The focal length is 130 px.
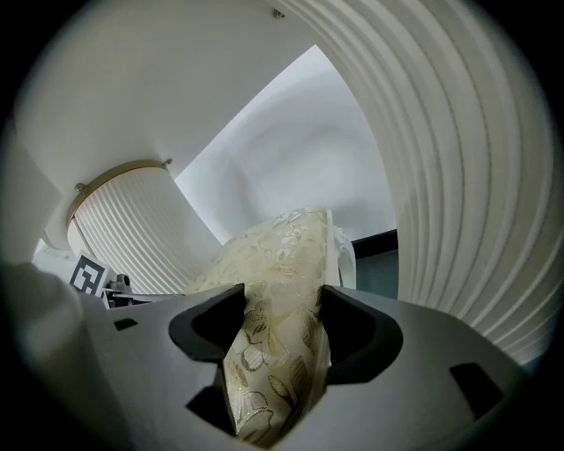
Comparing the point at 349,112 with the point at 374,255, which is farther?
the point at 374,255

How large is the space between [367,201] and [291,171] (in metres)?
0.282

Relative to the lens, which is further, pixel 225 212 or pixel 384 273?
pixel 225 212

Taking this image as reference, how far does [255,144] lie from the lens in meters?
0.427

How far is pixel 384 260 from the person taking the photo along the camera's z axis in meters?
0.433

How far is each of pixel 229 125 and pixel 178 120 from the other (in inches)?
8.88

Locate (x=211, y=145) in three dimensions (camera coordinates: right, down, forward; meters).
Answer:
(-0.296, -0.321, 0.475)

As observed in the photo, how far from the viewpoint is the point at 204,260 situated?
30.6 centimetres

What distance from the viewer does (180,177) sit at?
0.638m

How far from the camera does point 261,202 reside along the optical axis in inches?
21.73

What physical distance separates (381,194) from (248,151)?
19.16 inches

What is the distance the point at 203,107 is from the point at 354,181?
1.566ft

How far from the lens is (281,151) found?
414 mm

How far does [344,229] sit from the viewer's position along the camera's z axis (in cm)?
49.2

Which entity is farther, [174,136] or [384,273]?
[384,273]

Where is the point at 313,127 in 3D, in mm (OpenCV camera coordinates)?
(91, -282, 342)

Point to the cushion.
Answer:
[282,256]

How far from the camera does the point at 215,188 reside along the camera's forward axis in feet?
1.960
